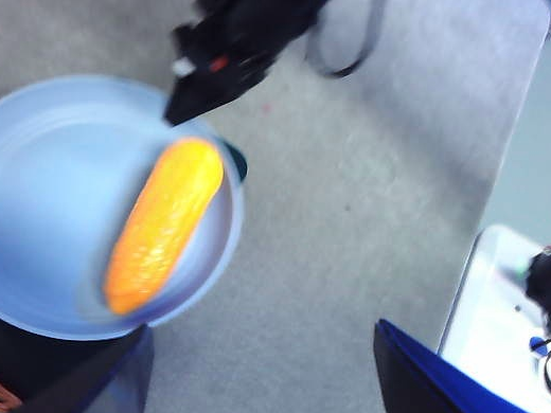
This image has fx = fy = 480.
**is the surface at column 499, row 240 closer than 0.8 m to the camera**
yes

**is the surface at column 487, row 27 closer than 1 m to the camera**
yes

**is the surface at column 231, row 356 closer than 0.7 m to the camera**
yes

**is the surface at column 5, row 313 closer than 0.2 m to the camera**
no

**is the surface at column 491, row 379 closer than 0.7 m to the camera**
yes

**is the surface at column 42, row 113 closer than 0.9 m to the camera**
yes

